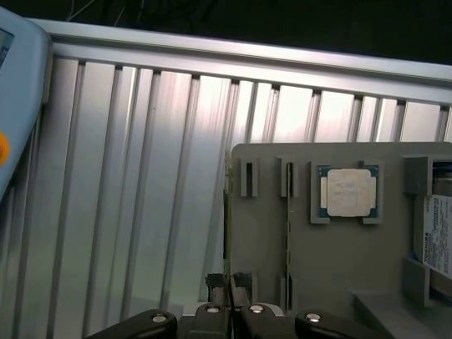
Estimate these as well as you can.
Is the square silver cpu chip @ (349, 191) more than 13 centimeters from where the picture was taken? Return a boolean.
true
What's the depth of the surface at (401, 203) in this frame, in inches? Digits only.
12.3
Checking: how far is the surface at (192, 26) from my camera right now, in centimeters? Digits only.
114.6
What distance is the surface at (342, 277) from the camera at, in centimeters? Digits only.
31.6
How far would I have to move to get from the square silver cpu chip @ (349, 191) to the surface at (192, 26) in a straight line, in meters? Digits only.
1.014
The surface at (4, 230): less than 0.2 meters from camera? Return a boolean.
false
